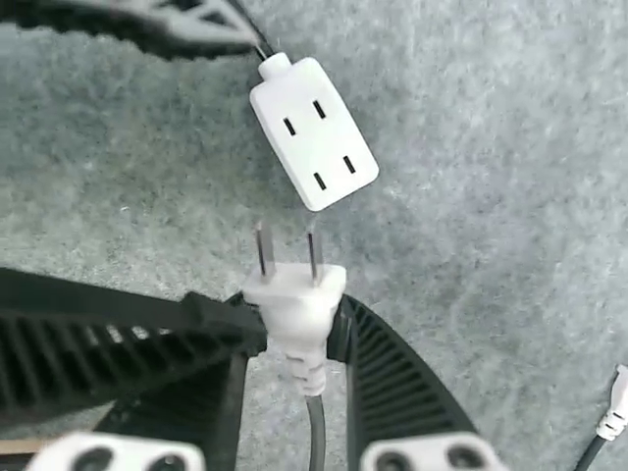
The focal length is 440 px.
**Let me know the depth of the socket seen at (x=314, y=132). I need it in cm.**
It's about 16.3 cm away.

**Let me know the depth of the white two-prong plug seen at (x=295, y=295). I need it in cm.**
It's about 12.1 cm away.

**Let me know the depth of the spot at (x=392, y=271). I need it in cm.**
It's about 20.2 cm away.

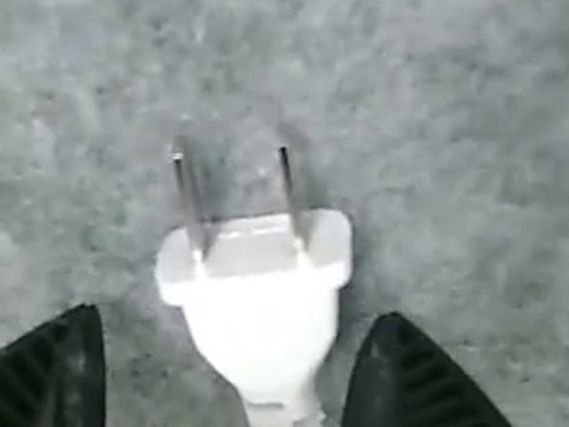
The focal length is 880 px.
**Let me know the depth of the white two-prong plug seen at (x=255, y=290). I need it in cm.**
It's about 12.1 cm away.

**Let me know the depth of the spot at (x=517, y=101). I need it in cm.**
It's about 12.2 cm away.

**Let me know the depth of the spot at (x=375, y=113). I need it in cm.**
It's about 12.0 cm away.

